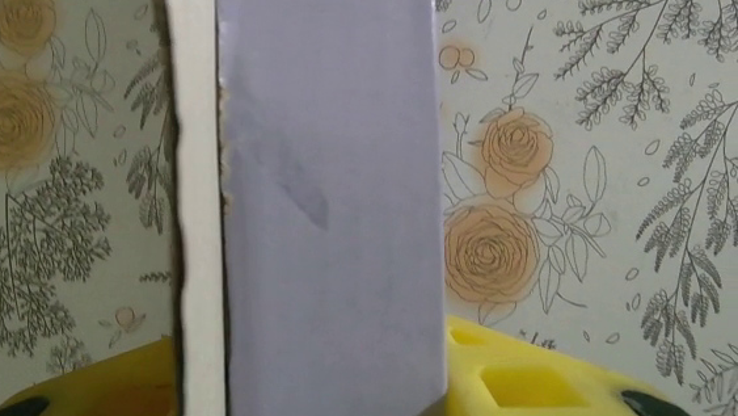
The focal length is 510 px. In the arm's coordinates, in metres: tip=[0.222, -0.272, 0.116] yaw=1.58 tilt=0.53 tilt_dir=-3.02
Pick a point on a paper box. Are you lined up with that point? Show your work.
Paper box: at (332, 166)
Going straight down, the gripper lands at: (332, 340)
Offset right in the picture ≈ 0.003 m
Offset up in the picture ≈ 0.031 m
Picture right, in the arm's axes = (cos(yaw), sin(yaw)) = (cos(1.58), sin(1.58)) = (-0.009, 1.000)
Picture up, in the arm's axes = (-sin(yaw), cos(yaw)) = (-1.000, -0.009)
Move = offset right * picture right + offset up * picture up = 0.003 * (-0.009, 1.000) + 0.031 * (-1.000, -0.009) = (-0.031, 0.003) m
Target = tip + move = (0.222, -0.272) + (-0.031, 0.003) = (0.191, -0.269) m
Distance to move = sqrt((-0.031)^2 + 0.003^2) = 0.031 m
Lined up (within 0.02 m)? 0.031 >= 0.02, so no
